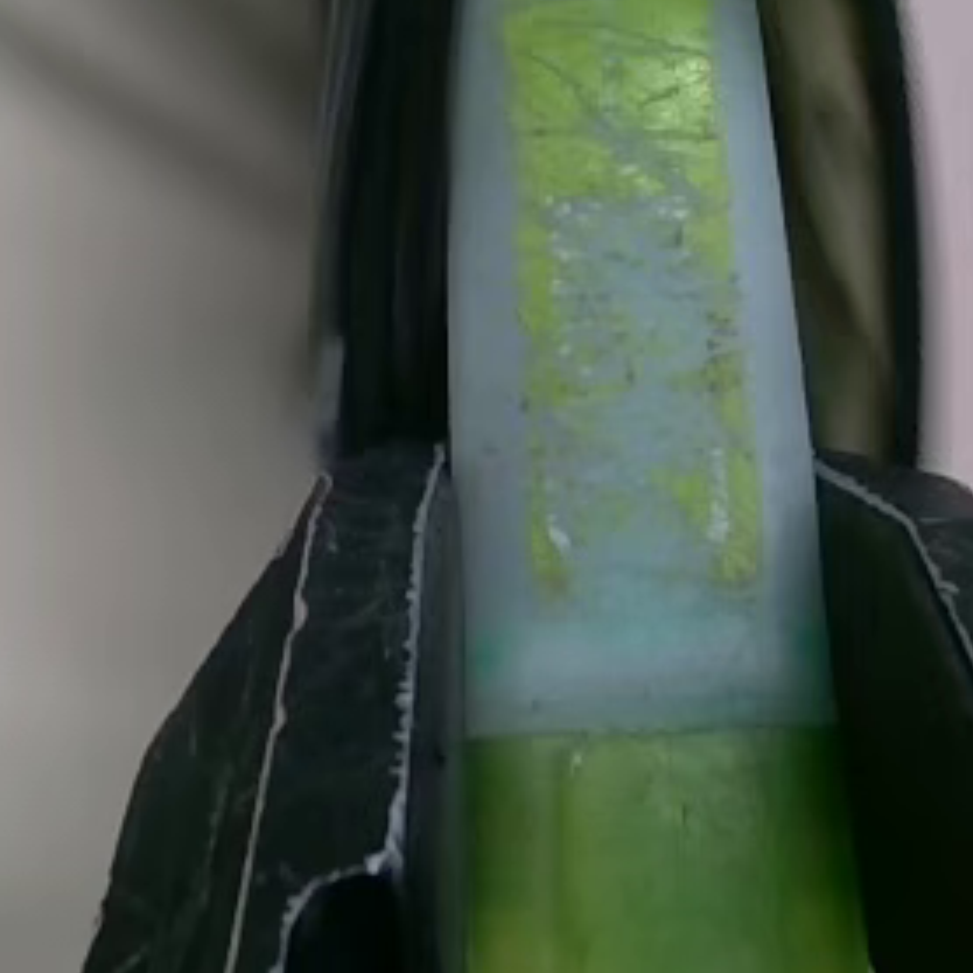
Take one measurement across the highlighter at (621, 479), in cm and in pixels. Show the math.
Real size: about 2.4 cm
Edge pixels: (456, 479), (813, 479)
Size in the image = 813 - 456 = 357 px
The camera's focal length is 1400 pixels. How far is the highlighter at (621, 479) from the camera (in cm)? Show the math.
Depth = focal length * real size / size in the image = 1400 * 2.4 / 357 = 9.4 cm
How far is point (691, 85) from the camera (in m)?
0.11
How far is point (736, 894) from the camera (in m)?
0.08
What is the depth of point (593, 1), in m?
0.11
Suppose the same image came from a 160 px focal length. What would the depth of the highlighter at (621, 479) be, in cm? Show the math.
Depth = focal length * real size / size in the image = 160 * 2.4 / 357 = 1.1 cm
